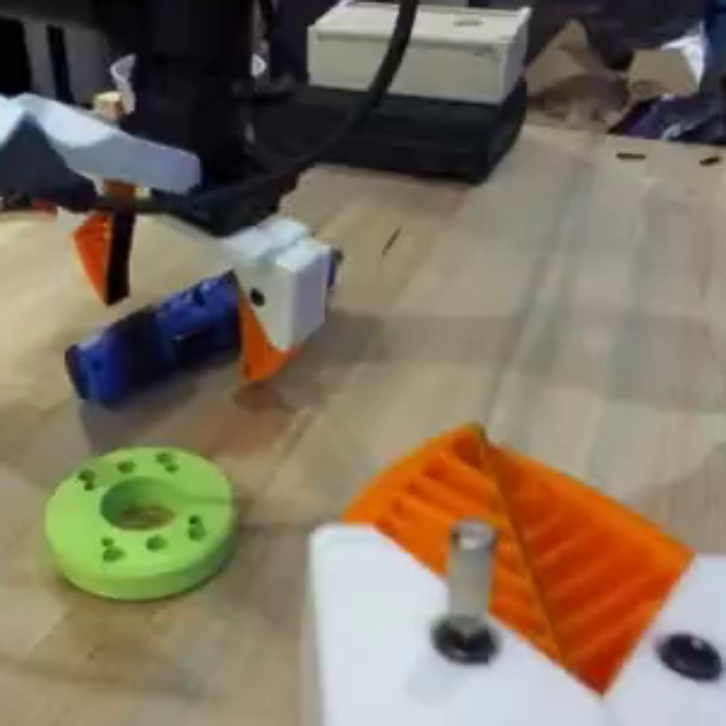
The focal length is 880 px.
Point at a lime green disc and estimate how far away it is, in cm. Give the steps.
Pixel: (140, 513)
Endpoints: (46, 524), (234, 524)
Size in the image = 234 - 46 = 188 px
True size ≈ 8.5 cm
Depth = focal length · true size / size in the image = 880 · 8.5 / 188 = 39.8 cm
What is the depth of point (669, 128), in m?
1.457
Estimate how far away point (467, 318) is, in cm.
58.4
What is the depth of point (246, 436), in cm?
48.3
